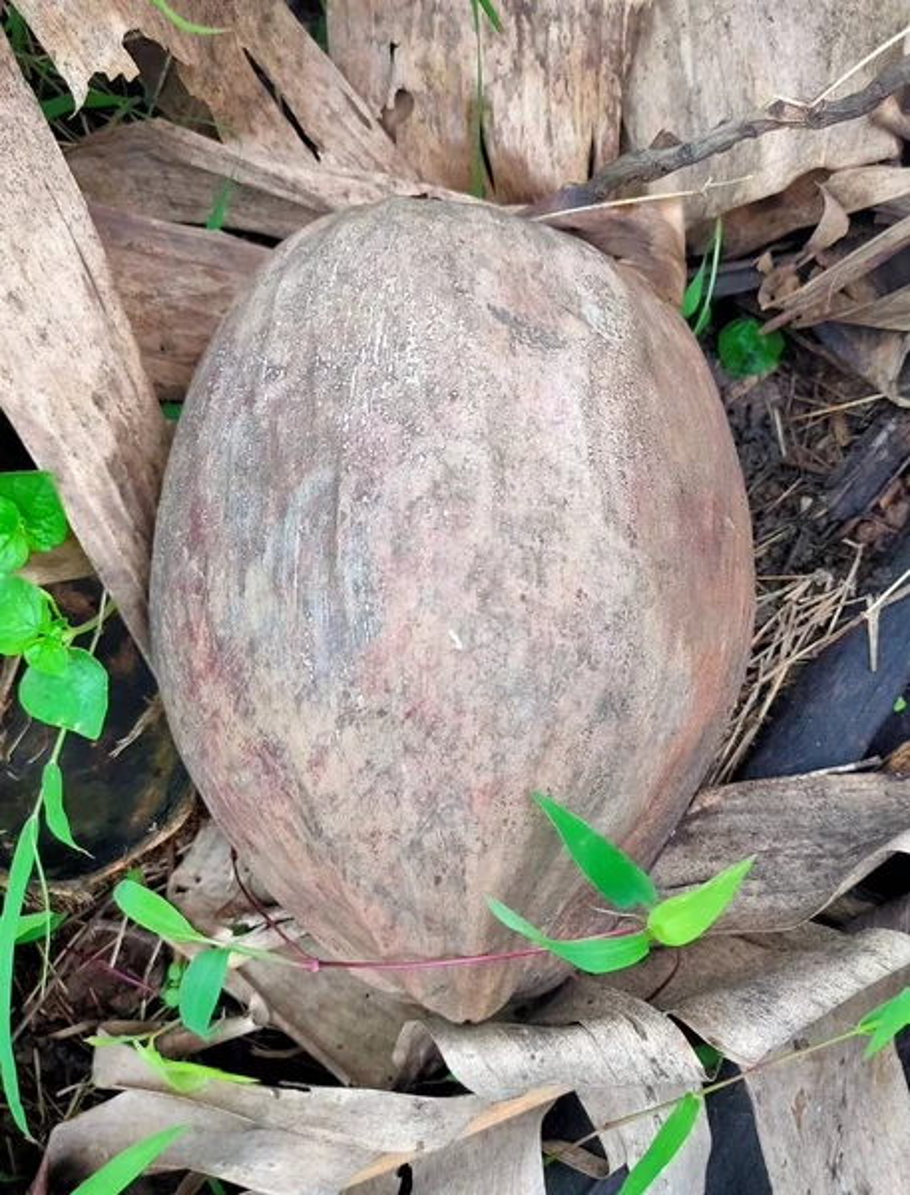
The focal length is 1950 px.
<question>Give me the direct distance from the green leaf cluster seen at (x=622, y=897) to the pink stem seen at (x=399, y=962). Answer in centimeters. A rough figure will do.</question>
<answer>8 centimetres.</answer>
<question>Tell me the distance between the green leaf seen at (x=578, y=947) and the coconut seen at (x=451, y=582). Answer in centimeters. A rough figure will do.</question>
<answer>11 centimetres.</answer>
<question>What distance separates the green leaf seen at (x=578, y=947) from the camera? Answer in centimeters. A rough figure will do.</question>
<answer>57 centimetres.</answer>
